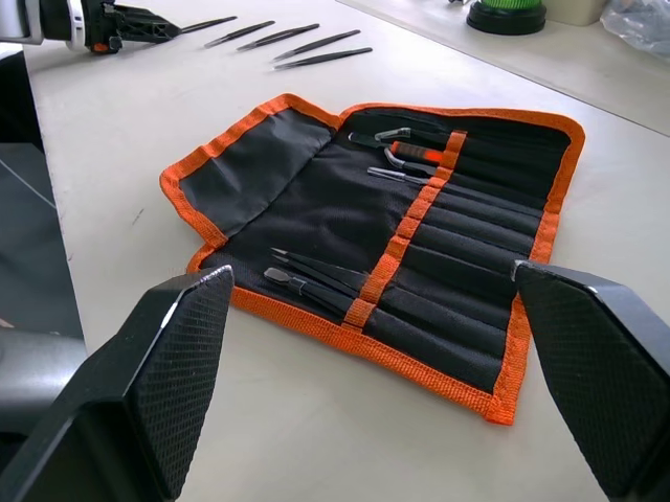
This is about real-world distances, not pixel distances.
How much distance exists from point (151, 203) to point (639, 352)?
0.24 metres

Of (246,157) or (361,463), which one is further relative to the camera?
(246,157)

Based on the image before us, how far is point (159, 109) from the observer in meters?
0.33

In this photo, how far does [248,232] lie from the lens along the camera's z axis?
8.55 inches

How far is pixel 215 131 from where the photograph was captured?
0.30 m

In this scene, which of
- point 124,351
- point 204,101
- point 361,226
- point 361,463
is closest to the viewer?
point 124,351

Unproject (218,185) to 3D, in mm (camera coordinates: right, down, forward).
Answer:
(-68, -37, 239)

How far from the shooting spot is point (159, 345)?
6.3 cm

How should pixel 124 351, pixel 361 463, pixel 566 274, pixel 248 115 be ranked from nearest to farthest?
pixel 124 351 → pixel 566 274 → pixel 361 463 → pixel 248 115

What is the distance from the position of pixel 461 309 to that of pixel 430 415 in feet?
0.16

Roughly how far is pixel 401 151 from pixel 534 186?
0.272 feet

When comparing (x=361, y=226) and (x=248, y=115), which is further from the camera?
(x=248, y=115)

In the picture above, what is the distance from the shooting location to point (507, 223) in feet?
0.68

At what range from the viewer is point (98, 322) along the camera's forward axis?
0.18 metres

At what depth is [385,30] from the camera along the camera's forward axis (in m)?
0.45

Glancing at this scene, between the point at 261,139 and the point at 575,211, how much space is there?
0.19 metres

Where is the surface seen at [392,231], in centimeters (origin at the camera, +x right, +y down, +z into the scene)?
(2.9, -0.9, 20.9)

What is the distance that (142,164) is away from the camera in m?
0.27

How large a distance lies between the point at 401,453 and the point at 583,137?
0.702 ft

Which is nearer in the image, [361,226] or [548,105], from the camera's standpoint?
[361,226]

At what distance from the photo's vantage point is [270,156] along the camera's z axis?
25.7 centimetres

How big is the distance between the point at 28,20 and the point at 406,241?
0.42 meters

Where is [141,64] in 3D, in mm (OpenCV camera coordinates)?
(-195, -188, 410)
